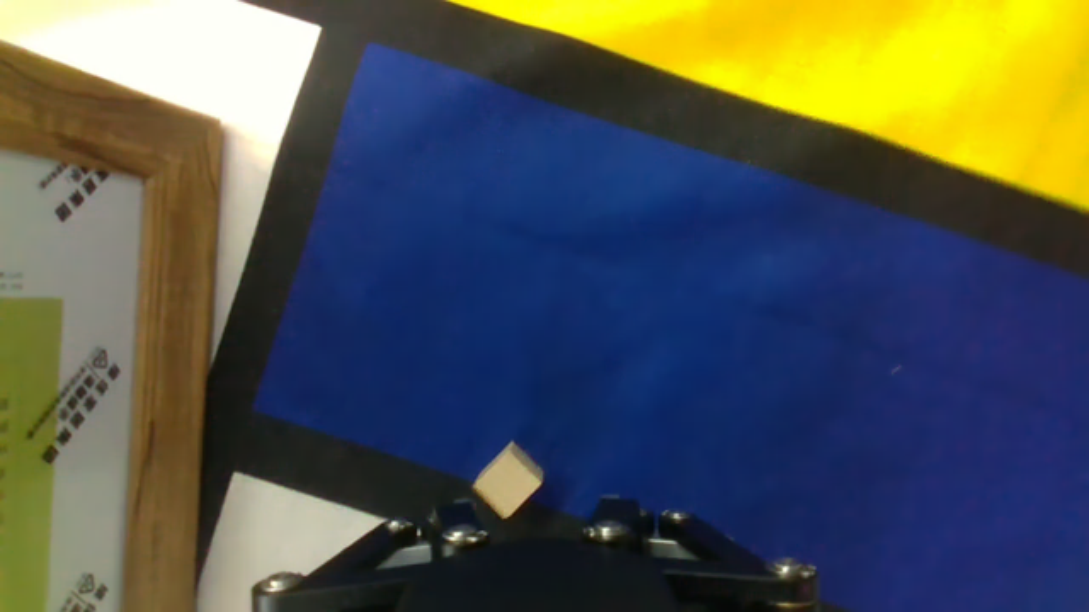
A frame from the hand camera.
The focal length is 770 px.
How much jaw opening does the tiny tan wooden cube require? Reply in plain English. From the image, the width of the tiny tan wooden cube is estimated at 24 mm.
